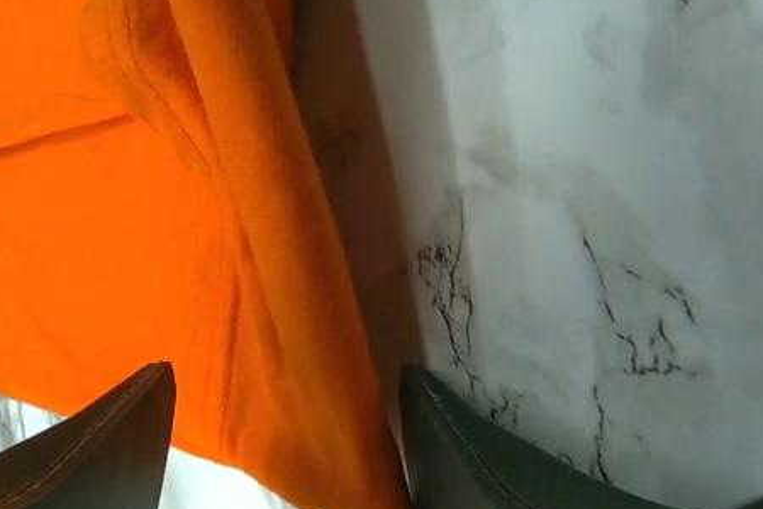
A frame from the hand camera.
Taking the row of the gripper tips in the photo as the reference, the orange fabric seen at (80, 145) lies above it.
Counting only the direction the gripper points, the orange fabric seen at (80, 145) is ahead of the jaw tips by 12 centimetres.
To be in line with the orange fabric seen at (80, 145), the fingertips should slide 8 centimetres to the left.
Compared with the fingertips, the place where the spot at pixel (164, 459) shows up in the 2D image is lower.
